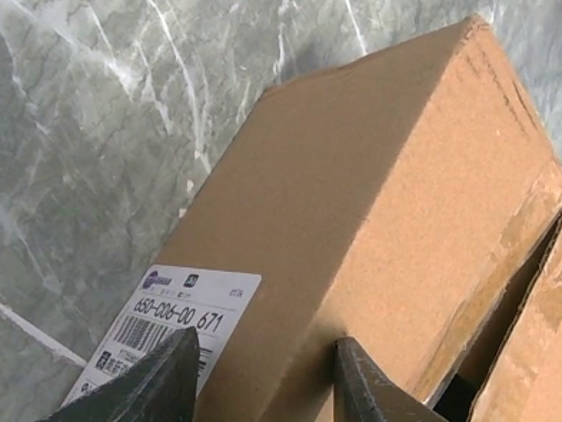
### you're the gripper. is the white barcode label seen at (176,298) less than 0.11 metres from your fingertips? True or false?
True.

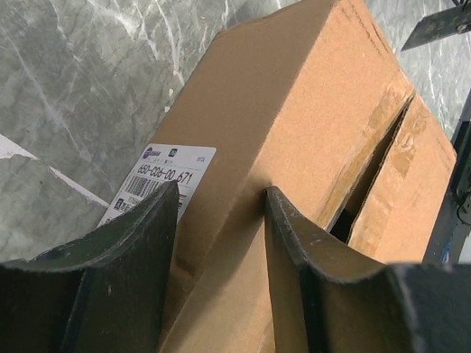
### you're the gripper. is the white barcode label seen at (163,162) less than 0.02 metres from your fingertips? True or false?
False.

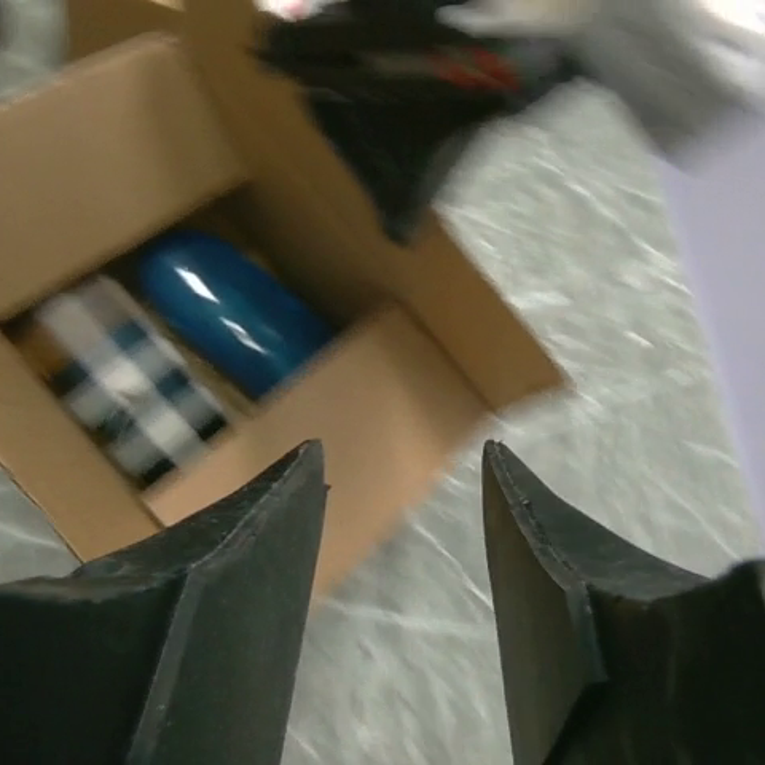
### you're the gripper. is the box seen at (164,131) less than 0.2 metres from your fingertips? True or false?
False.

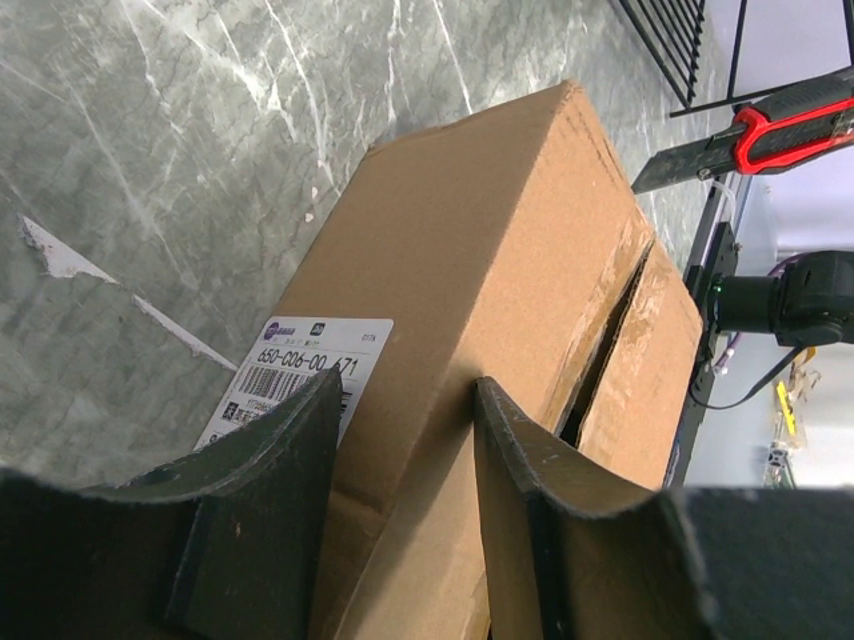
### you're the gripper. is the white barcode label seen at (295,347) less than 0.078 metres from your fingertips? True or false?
True.

